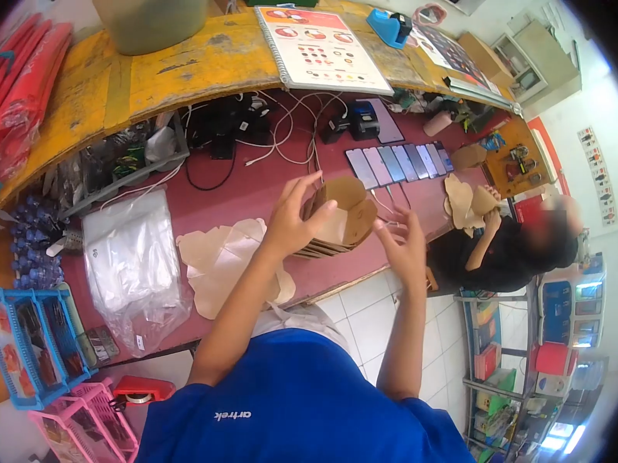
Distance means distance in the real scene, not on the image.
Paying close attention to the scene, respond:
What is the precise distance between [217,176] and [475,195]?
982 mm

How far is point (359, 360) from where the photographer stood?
1.440 meters

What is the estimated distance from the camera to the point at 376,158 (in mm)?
862

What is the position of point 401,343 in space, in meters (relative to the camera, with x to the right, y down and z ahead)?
(0.170, 0.197, 0.369)

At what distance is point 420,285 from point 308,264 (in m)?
0.385

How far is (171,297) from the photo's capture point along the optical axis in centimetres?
56.9

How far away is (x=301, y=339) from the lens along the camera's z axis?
0.403m

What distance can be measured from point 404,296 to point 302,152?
0.592 metres

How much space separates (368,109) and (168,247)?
86.9 centimetres

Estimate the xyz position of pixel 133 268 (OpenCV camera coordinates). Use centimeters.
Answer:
(-48.8, 9.8, 52.5)

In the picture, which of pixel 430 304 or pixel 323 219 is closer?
pixel 323 219

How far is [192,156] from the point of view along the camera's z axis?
2.198 feet

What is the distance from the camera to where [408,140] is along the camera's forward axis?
3.121ft

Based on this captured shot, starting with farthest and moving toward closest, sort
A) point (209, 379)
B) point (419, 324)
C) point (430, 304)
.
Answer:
1. point (430, 304)
2. point (419, 324)
3. point (209, 379)

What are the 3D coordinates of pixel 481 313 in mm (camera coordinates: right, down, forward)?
(1562, 696, 1607)

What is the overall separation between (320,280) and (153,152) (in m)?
0.645

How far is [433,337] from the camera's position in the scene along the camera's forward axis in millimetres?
1732

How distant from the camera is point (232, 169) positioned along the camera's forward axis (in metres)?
0.695

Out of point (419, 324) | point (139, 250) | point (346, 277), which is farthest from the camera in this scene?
point (346, 277)

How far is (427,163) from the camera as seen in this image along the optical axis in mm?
956

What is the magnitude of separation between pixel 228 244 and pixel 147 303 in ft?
1.004

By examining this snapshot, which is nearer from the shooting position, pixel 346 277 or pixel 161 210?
pixel 161 210

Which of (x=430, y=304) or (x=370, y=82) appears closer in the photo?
(x=370, y=82)
